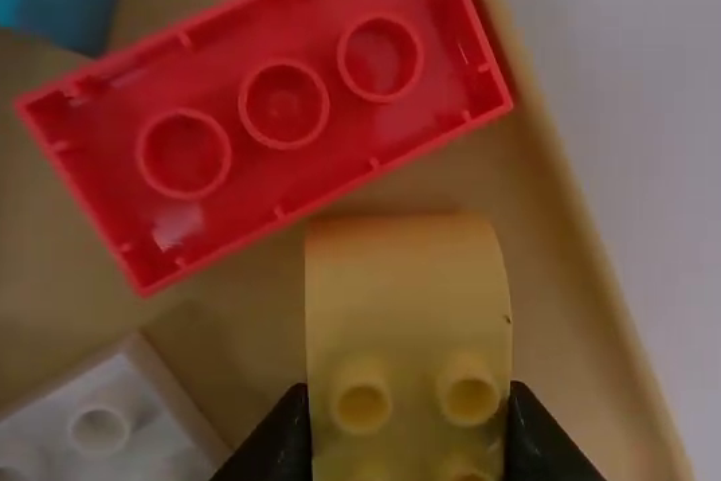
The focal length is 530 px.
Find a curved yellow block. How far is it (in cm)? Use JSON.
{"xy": [407, 313], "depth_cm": 8.2}
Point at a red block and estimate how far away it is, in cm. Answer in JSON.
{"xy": [279, 106], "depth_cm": 8.2}
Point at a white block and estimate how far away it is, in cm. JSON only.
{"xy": [101, 430], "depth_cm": 8.3}
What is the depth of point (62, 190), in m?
0.084
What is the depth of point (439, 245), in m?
0.087
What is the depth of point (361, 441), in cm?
8.1
